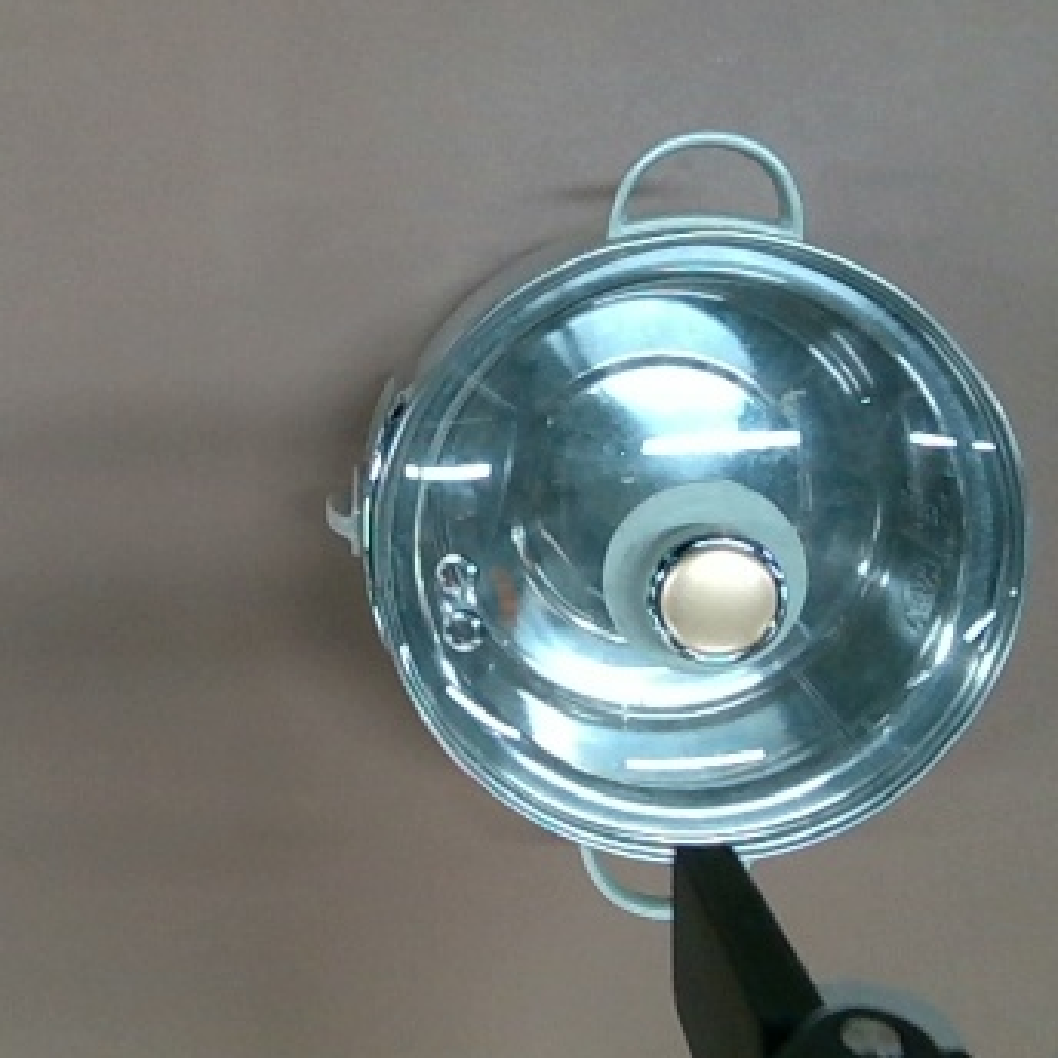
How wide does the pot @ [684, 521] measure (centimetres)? 24.4 cm
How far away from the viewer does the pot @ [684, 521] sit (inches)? 15.3 in
